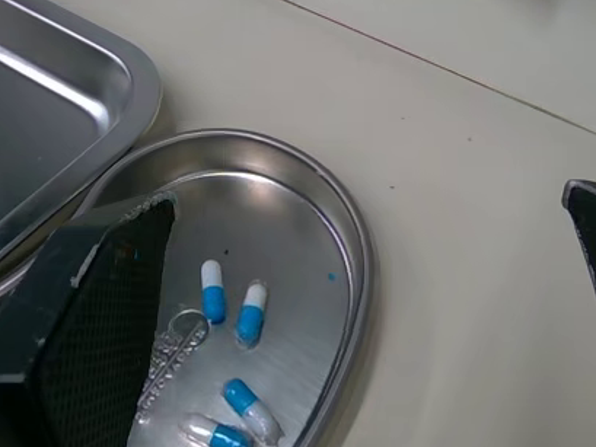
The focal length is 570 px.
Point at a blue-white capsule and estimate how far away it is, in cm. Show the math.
Location: (251, 319)
Edge pixels: (244, 344), (260, 281)
Span in the image = √((260 − 244)² + (344 − 281)²) = 65 px
Physical span ≈ 2.2 cm
Distance = focal length × physical span ÷ span in the image = 570 × 2.2 ÷ 65 = 19.3 cm
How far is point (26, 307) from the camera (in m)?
0.062
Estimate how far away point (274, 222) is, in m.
0.216
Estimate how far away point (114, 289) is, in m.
0.073
